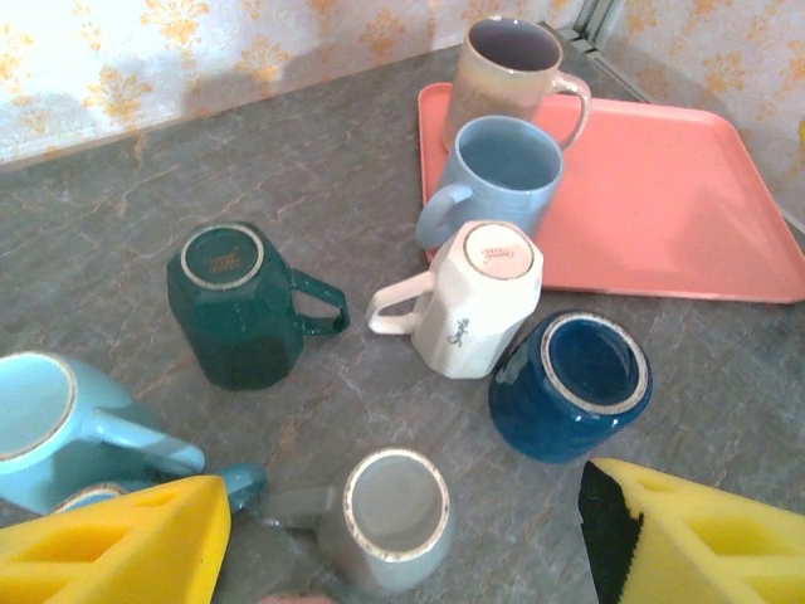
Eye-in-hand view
Q: In pixel coordinates with the origin at the top-left and y increasing downward, which has the smaller y value: the navy mug at pixel column 572, row 384 or the upright grey mug at pixel column 393, row 510?
A: the navy mug
Q: Starting a slow upward pan at the bottom of the picture, which would a viewer see before the other: the upright grey mug at pixel column 393, row 510 or the navy mug at pixel column 572, row 384?
A: the upright grey mug
Q: If a divider is placed between the navy mug at pixel column 572, row 384 and the upright grey mug at pixel column 393, row 510, on which side of it in the image does the upright grey mug at pixel column 393, row 510 end up, left or right?
A: left
Q: From the camera's spot, on which side of the upright grey mug at pixel column 393, row 510 should I tell someone to look for the navy mug at pixel column 572, row 384, left or right?
A: right
